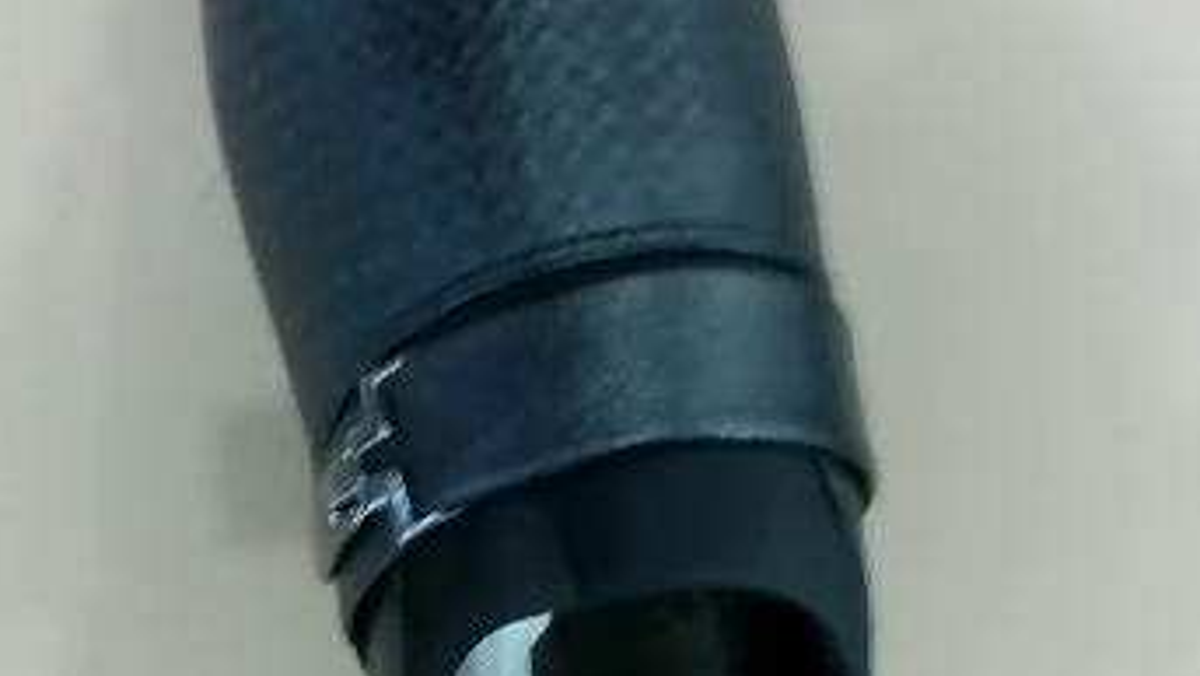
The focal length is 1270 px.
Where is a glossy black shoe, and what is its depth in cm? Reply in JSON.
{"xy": [495, 50], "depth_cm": 16.2}
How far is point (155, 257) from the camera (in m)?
0.225
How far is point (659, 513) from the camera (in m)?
0.148
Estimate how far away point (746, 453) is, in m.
0.150
